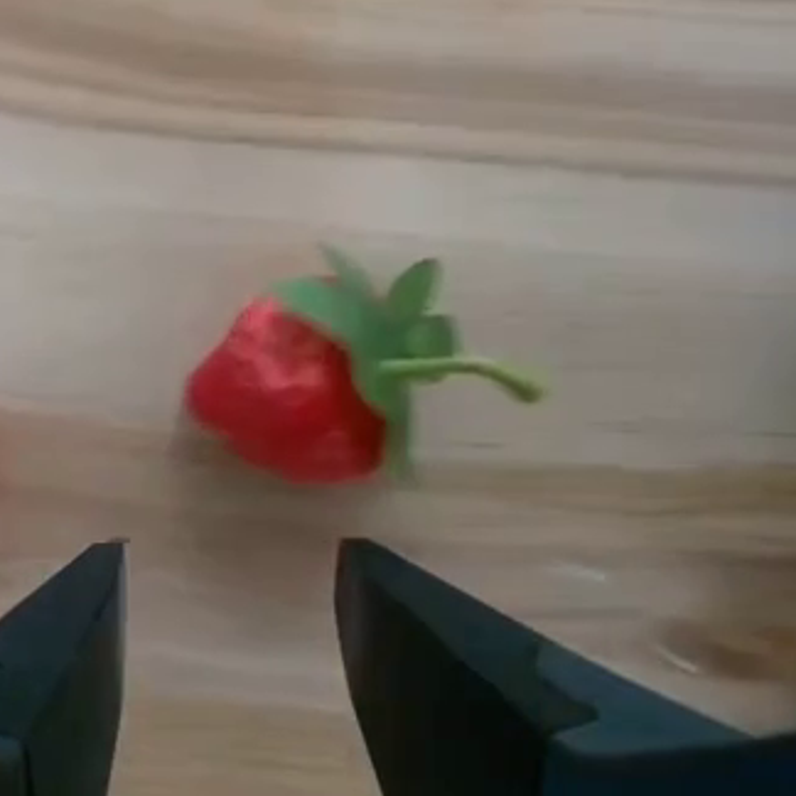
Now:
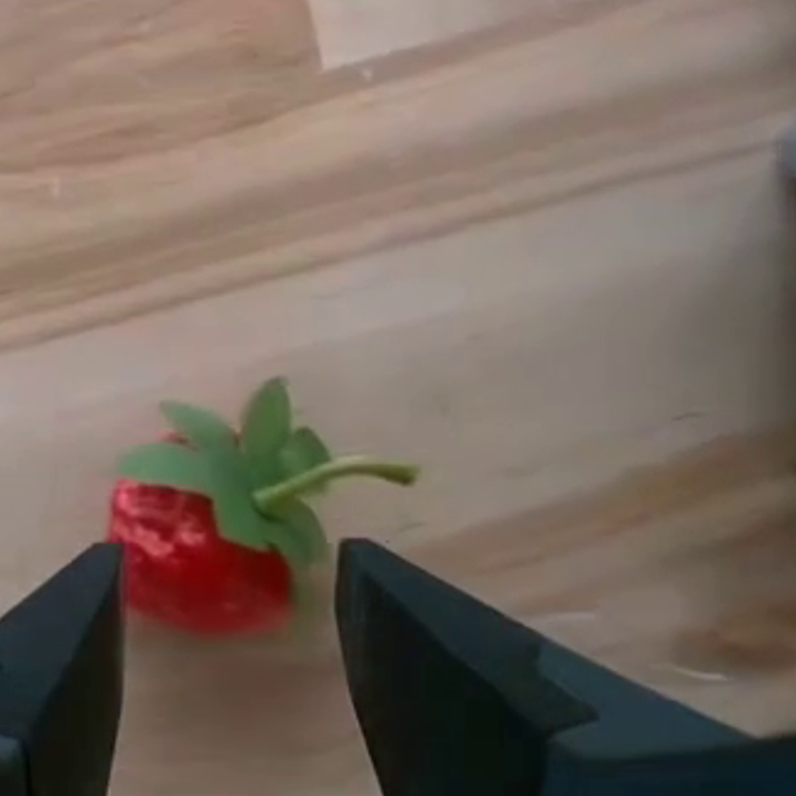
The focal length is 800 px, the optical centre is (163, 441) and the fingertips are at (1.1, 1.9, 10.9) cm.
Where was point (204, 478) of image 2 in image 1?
[353, 329]
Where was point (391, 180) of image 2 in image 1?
[613, 100]
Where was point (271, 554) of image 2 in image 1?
[382, 421]
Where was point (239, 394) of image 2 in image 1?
[394, 262]
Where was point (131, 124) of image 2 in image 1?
out of view
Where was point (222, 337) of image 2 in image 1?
[395, 200]
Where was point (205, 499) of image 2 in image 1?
[339, 350]
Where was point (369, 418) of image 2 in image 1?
[499, 328]
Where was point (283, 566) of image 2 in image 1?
[383, 437]
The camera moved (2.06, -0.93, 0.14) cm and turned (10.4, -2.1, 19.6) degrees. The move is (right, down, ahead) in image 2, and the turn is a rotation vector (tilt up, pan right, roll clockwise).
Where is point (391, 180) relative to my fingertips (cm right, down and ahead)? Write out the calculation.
Match in image 1: (613, 100)
Lens distortion: small
Without the rotation = (613, 100) rotated by (-10.4, 2.1, -19.6) degrees = (507, 129)
Disparity in x = 507 - 391 = 116 px
Pixels from centre = 507 - 163 = 344 px
Depth = (focal length * move right - pixels from centre * move ahead) / disparity = (800 * 2.06 - 344 * 0.14) / 116 = (1648 - 48.16) / 116 = 1599.84 / 116 = 13.8 cm
Right of the camera = (x - centre x) * depth / focal length = (391 - 163) * 13.8 / 800 = 3.9 cm
Down from the camera = (y - centre y) * depth / focal length = (180 - 441) * 13.8 / 800 = -4.5 cm
From the fingertips = (right, down, depth) - fingertips = (3.9, -4.5, 13.8) - (1.1, 1.9, 10.9) = (2.8, -6.4, 2.9) cm
Is that point where the fingertips would close? no
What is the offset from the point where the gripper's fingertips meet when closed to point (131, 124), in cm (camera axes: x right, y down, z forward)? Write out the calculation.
Match in image 1: out of view, so can't triangulate
Estimated depth ~ 13.4 cm
Right of the camera = (x - centre x) * depth / focal length = (131 - 163) * 13.4 / 800 = -0.5 cm
Down from the camera = (y - centre y) * depth / focal length = (124 - 441) * 13.4 / 800 = -5.3 cm
From the fingertips = (right, down, depth) - fingertips = (-0.5, -5.3, 13.4) - (1.1, 1.9, 10.9) = (-1.6, -7.2, 2.5) cm
Is that point where the fingertips would close? no
